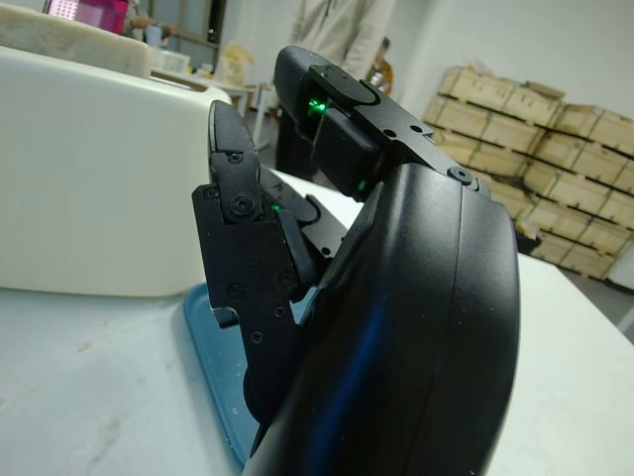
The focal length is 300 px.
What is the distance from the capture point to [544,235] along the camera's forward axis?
2.67 meters

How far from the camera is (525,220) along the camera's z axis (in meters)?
2.65

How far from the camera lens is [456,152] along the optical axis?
8.848 feet

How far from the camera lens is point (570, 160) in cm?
229.9

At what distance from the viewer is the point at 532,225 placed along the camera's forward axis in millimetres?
2650

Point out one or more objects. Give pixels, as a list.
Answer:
- tray [213, 347]
- toaster [89, 178]

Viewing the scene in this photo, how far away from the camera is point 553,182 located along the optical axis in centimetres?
241.6
